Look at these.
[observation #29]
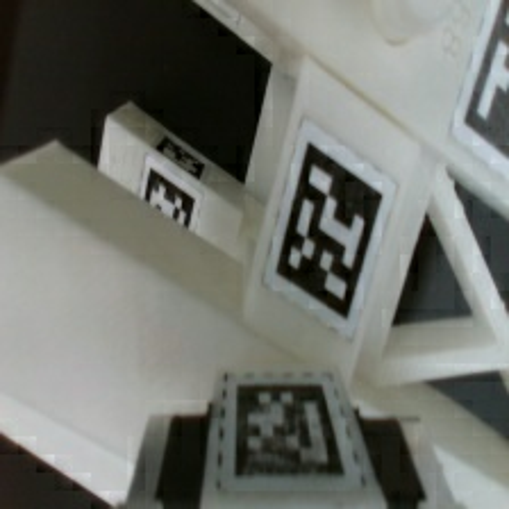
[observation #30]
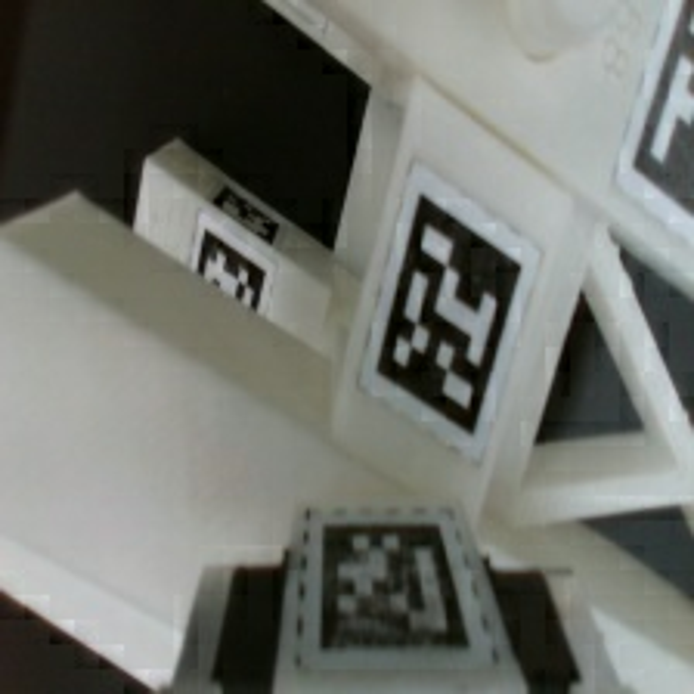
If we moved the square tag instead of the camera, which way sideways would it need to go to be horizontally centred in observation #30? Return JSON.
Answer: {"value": "left"}
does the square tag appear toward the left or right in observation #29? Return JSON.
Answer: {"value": "right"}
